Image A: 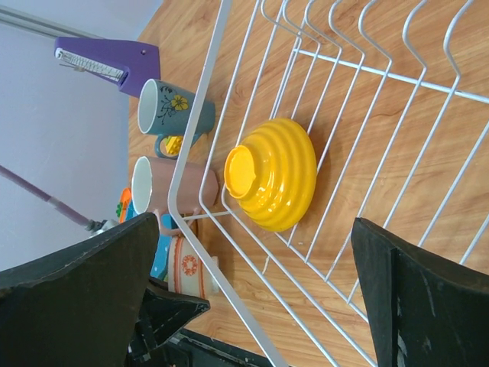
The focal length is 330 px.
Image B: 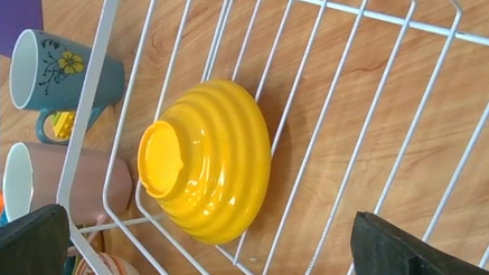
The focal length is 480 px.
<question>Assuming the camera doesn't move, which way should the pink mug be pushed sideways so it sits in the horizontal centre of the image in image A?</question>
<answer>Right</answer>
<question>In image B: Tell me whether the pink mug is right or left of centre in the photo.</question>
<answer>Left</answer>
